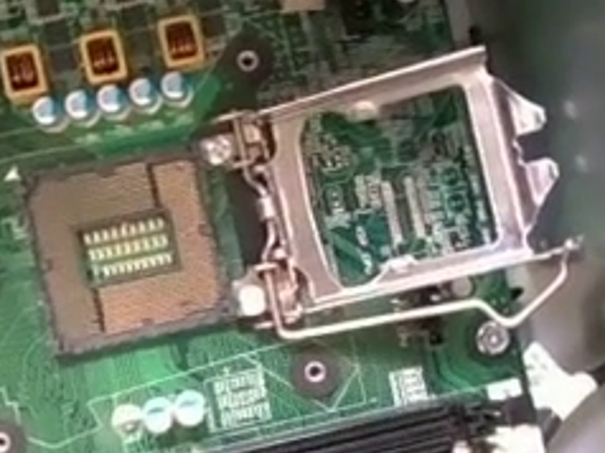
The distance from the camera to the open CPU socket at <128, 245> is 23.5 cm.
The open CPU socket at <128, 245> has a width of 4.0 cm.
